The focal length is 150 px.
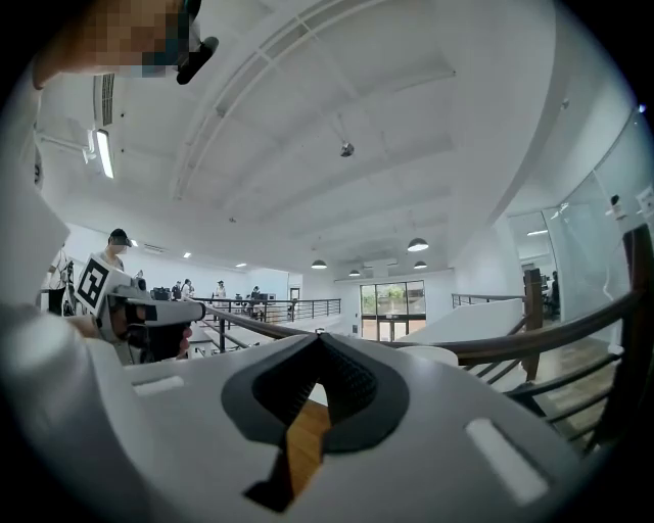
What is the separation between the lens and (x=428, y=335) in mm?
1507

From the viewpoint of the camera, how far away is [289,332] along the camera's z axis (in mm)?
790
